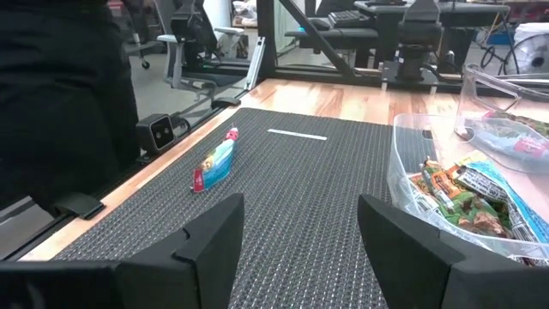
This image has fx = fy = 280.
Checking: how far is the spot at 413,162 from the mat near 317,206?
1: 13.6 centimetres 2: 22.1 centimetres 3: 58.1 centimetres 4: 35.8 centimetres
1

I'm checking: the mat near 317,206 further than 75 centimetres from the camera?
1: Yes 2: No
2

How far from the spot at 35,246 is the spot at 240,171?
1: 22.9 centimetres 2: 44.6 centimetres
1

